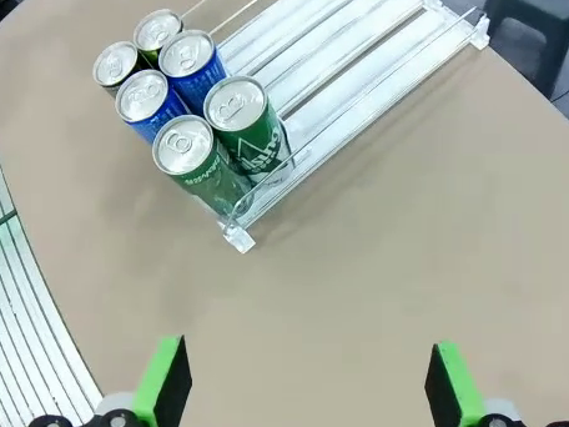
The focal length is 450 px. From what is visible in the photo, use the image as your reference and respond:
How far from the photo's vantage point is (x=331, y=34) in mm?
510

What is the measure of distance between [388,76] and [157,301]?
35.4 cm

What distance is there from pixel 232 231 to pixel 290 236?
2.31 inches

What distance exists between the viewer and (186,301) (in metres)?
0.457

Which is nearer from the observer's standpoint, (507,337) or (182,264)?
(507,337)

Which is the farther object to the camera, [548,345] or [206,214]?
[206,214]

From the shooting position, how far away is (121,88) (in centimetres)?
37.6

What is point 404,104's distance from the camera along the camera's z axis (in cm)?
46.9

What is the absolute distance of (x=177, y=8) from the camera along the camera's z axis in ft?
1.916

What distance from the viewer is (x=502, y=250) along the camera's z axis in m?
0.405

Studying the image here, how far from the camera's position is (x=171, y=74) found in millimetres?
368

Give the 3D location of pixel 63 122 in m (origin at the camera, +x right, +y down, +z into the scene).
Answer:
(-0.310, -0.128, 0.568)

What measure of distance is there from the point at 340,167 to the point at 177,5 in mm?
350

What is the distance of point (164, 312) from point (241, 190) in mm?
157

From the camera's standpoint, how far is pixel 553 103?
135.1cm

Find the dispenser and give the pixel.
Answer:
(341, 26)

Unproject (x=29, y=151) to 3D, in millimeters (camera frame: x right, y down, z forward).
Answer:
(-366, -90, 568)

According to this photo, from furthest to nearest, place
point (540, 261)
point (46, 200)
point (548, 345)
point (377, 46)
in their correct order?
1. point (46, 200)
2. point (377, 46)
3. point (540, 261)
4. point (548, 345)
